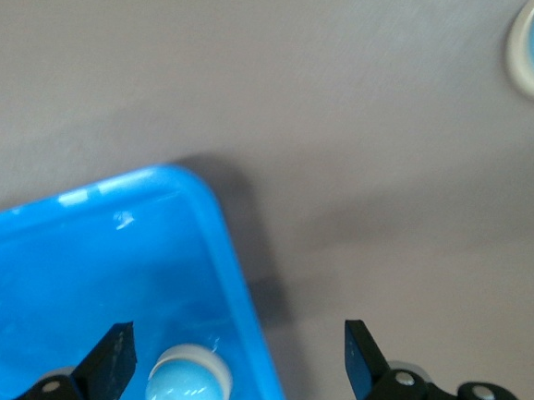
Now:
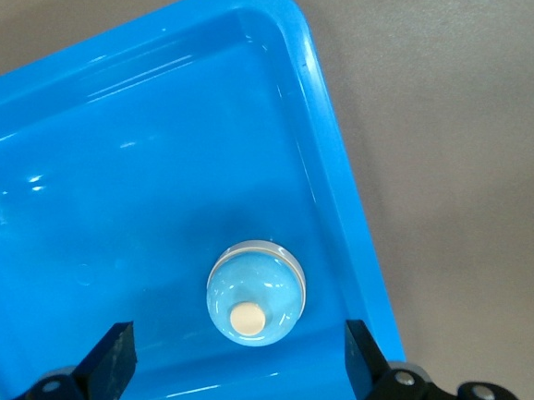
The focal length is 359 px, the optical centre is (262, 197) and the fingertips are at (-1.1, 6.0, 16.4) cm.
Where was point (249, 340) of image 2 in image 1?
out of view
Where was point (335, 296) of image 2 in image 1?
[254, 388]
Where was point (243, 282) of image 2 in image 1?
[172, 391]
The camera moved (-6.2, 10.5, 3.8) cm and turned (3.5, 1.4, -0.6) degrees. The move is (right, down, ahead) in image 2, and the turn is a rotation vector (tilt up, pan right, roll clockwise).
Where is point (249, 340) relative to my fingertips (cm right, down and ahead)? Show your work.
Same point in image 1: out of view, so can't triangulate
Estimated depth ≈ 20.9 cm
Right of the camera = (x - centre x) · depth / focal length = (249 - 262) · 20.9 / 359 = -0.8 cm
Down from the camera = (y - centre y) · depth / focal length = (340 - 197) · 20.9 / 359 = 8.3 cm
From the fingertips = (right, down, depth) - fingertips = (-0.8, 8.3, 20.9) - (-1.1, 6.0, 16.4) = (0.3, 2.3, 4.5) cm
Is that point where the fingertips would close? no
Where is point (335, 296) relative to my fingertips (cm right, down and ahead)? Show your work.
Same point in image 1: (254, 388)
Lens distortion: small
With the camera's turn undone = (254, 388) rotated by (-3.5, -1.4, 0.6) degrees = (243, 417)
Disparity in y = 417 - 296 = 121 px
Pixels from centre = 417 - 197 = 220 px
Depth = (focal length · move down - pixels from centre · move ahead) / disparity = (359 · 10.5 - 220 · 3.8) / 121 = (3769.5 - 836) / 121 = 2933.5 / 121 = 24.2 cm
Right of the camera = (x - centre x) · depth / focal length = (335 - 262) · 24.2 / 359 = 4.9 cm
Down from the camera = (y - centre y) · depth / focal length = (296 - 197) · 24.2 / 359 = 6.7 cm
From the fingertips = (right, down, depth) - fingertips = (4.9, 6.7, 24.2) - (-1.1, 6.0, 16.4) = (6.0, 0.7, 7.8) cm
Is that point where the fingertips would close? no
